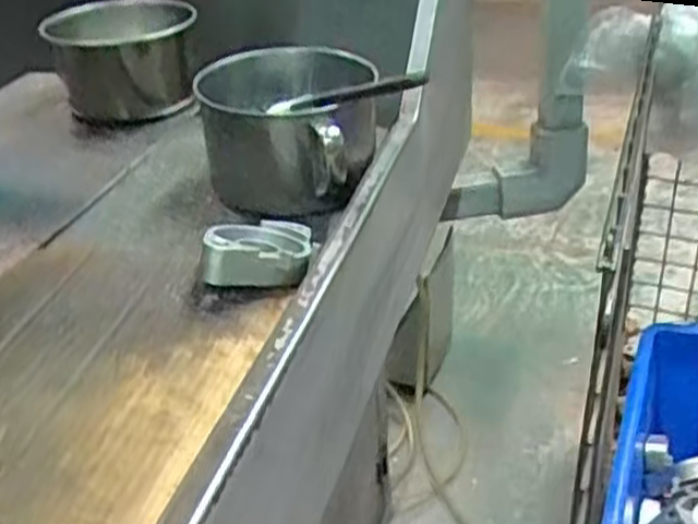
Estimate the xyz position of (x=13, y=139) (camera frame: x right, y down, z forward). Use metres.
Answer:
(-0.305, -0.112, 0.759)

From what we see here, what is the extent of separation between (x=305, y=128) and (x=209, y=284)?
0.456 feet

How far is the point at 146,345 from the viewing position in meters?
0.46

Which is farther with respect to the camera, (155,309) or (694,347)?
(694,347)

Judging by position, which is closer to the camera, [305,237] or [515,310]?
[305,237]

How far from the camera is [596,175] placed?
2638 mm

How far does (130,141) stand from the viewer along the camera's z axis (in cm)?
75.0

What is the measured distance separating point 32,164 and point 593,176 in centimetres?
220.9

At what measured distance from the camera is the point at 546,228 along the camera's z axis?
2.22 metres

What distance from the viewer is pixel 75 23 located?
0.77 meters

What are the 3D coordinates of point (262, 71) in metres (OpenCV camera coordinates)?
(-0.067, -0.147, 0.637)

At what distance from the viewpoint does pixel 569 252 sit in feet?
7.21

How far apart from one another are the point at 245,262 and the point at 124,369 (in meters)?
0.09

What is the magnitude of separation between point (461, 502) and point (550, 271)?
86.7 centimetres

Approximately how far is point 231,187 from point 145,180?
92 mm

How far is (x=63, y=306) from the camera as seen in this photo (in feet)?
1.58

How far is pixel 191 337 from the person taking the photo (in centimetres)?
45.9

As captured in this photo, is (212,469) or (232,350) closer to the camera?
(212,469)

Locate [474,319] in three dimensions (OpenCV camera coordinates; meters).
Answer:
(0.290, 0.132, 1.885)

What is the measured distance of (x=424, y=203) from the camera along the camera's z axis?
1001mm

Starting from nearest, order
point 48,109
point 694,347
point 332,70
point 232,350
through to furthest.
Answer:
point 232,350
point 332,70
point 48,109
point 694,347

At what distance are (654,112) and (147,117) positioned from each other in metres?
0.56

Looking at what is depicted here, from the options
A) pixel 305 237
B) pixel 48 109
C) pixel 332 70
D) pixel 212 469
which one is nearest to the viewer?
pixel 212 469
